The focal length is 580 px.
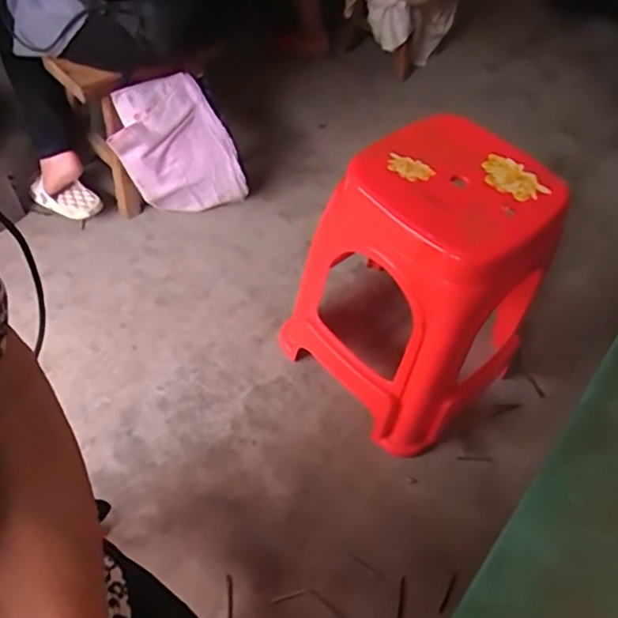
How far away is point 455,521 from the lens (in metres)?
1.00

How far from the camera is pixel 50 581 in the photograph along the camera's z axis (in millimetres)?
269

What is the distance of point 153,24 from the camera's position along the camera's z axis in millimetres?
1060

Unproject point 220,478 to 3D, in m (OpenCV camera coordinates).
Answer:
(-0.157, 0.302, 1.041)

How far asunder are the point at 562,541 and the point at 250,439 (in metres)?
0.71

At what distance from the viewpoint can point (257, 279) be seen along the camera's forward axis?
1.31 meters

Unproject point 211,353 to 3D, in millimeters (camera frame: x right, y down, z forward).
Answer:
(-200, 92, 1197)

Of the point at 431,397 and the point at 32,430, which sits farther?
the point at 431,397

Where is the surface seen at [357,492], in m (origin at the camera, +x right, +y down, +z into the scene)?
(0.087, 0.331, 1.051)

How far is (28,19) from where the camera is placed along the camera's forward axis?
1.16 meters

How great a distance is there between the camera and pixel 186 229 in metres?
1.39

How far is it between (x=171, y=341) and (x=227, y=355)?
12.2 centimetres

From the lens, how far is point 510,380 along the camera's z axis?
1.18m

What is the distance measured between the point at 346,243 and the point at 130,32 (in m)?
0.59

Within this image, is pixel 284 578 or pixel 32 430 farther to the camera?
pixel 284 578

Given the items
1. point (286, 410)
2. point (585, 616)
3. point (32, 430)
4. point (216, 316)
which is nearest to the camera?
point (32, 430)

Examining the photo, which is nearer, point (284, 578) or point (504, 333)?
point (284, 578)

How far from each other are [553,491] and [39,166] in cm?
128.2

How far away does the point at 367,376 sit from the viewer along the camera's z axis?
1014 mm

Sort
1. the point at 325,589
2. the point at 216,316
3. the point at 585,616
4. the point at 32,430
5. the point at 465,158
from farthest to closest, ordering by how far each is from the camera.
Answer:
1. the point at 216,316
2. the point at 325,589
3. the point at 465,158
4. the point at 585,616
5. the point at 32,430

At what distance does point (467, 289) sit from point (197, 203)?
81.1 cm

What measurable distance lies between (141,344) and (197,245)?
29.1cm

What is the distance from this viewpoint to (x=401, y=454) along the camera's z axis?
3.582ft
